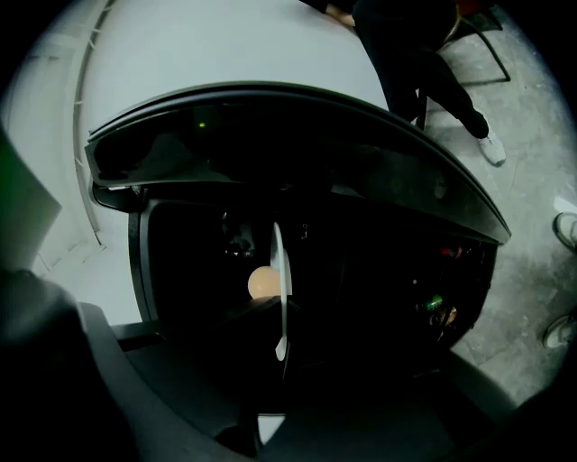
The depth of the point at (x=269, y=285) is 13 centimeters.
